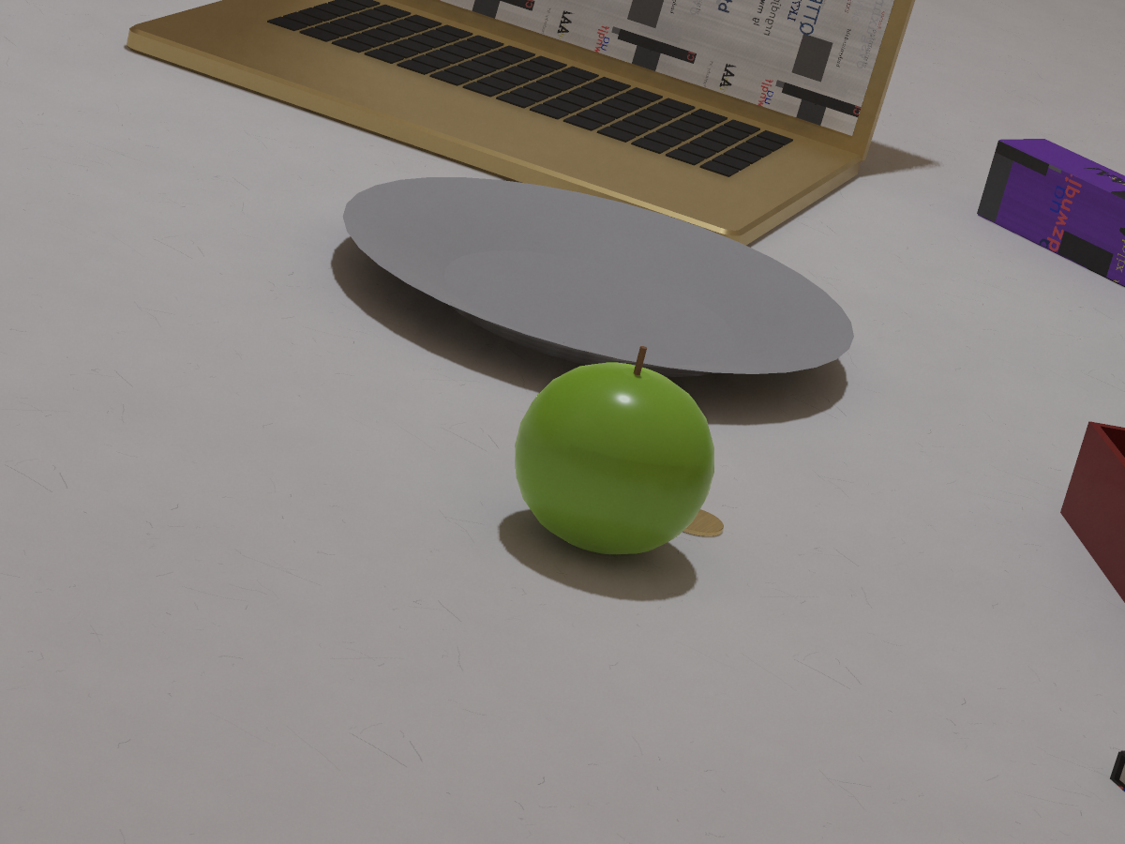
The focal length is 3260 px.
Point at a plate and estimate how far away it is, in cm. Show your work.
Pixel: (597, 278)
Endpoints: (343, 218), (850, 345)
Size in the image = √((850 - 343)² + (345 - 218)²) = 523 px
Real size ≈ 22.3 cm
Depth = focal length · real size / size in the image = 3260 · 22.3 / 523 = 139.0 cm
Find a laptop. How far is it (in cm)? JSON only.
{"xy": [579, 88], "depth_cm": 173.0}
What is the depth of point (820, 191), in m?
1.68
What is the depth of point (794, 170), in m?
1.68
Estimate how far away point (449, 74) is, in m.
1.69
